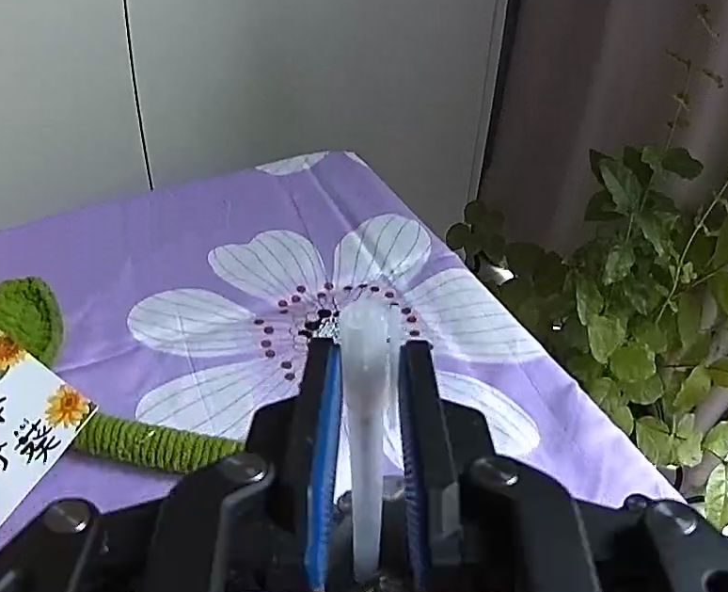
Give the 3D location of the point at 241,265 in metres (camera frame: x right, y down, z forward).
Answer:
(-0.087, -0.020, 0.402)

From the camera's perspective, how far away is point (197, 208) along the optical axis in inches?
17.65

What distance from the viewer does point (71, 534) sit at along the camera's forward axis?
0.218 feet

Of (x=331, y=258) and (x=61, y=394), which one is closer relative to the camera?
(x=61, y=394)

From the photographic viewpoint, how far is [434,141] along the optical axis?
86.6 centimetres

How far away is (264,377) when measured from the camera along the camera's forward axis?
333mm

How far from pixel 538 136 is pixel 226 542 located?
35.24 inches

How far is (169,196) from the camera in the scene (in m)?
0.457

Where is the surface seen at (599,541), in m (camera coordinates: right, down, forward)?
(0.032, 0.035, 0.071)

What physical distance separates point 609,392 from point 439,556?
55.7 centimetres

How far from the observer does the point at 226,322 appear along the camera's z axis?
1.189 feet

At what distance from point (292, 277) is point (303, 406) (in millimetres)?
304

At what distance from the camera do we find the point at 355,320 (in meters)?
0.128

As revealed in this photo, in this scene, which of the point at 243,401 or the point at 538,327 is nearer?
the point at 243,401

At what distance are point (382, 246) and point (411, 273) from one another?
0.035m

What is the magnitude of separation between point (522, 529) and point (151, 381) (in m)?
0.294

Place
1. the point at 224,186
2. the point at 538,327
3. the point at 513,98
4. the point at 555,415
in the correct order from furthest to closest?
1. the point at 513,98
2. the point at 538,327
3. the point at 224,186
4. the point at 555,415

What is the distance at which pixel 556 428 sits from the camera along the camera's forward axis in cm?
31.4

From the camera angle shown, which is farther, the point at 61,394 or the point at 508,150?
the point at 508,150

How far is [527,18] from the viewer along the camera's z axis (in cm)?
78.6

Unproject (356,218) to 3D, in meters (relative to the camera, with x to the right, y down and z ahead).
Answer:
(-0.006, -0.060, 0.447)

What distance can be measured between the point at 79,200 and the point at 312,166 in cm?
33.2

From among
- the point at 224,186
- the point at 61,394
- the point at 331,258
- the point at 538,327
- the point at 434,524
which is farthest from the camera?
the point at 538,327
